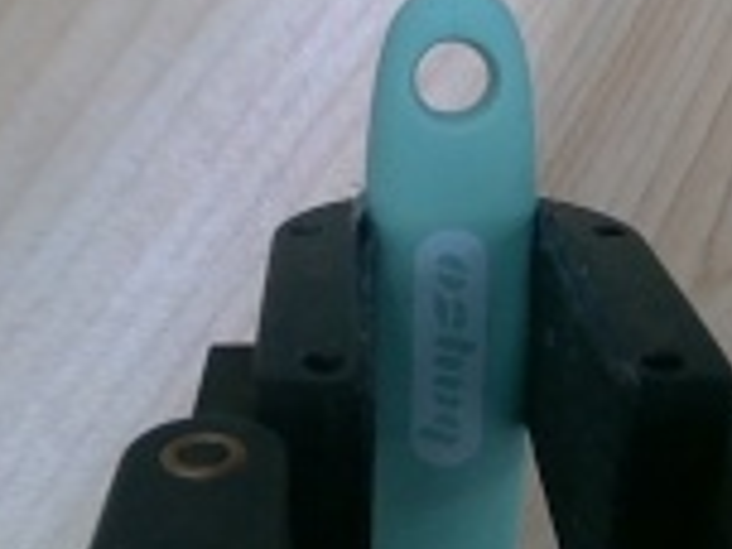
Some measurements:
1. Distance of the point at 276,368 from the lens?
Approximately 7.8 cm.
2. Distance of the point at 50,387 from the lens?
Approximately 17.0 cm.
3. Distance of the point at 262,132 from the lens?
Approximately 17.2 cm.
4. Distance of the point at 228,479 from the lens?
Approximately 7.0 cm.
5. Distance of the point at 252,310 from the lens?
Approximately 17.1 cm.
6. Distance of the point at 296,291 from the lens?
Approximately 8.8 cm.
